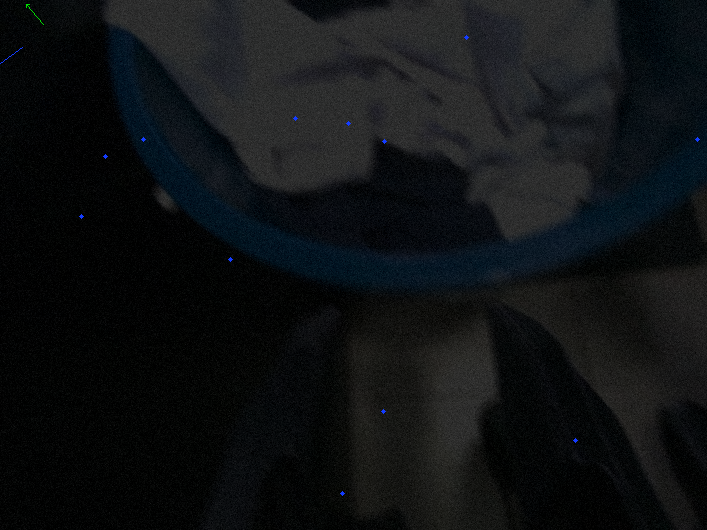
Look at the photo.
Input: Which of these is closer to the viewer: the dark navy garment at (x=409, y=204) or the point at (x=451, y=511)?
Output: dark navy garment at (x=409, y=204)
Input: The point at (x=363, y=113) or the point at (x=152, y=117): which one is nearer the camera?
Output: point at (x=152, y=117)
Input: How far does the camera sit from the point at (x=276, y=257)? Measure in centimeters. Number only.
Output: 18.5
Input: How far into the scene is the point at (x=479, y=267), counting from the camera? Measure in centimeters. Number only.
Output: 17.1
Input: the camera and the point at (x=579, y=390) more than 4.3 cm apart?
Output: yes
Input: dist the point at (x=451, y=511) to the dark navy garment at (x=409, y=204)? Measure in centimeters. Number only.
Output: 52.8
